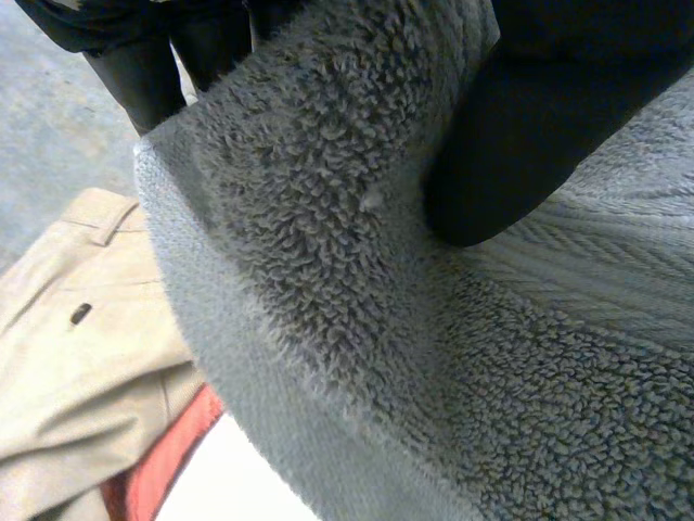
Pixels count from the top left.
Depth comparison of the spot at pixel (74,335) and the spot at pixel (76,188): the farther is the spot at pixel (76,188).
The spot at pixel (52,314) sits thirty centimetres from the camera.
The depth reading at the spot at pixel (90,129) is fifty-two centimetres.
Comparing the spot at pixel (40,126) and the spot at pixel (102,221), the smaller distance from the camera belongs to the spot at pixel (102,221).
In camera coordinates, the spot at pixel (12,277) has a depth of thirty-five centimetres.
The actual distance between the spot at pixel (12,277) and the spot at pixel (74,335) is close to twelve centimetres.
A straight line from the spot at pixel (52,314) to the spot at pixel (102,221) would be nine centimetres long.
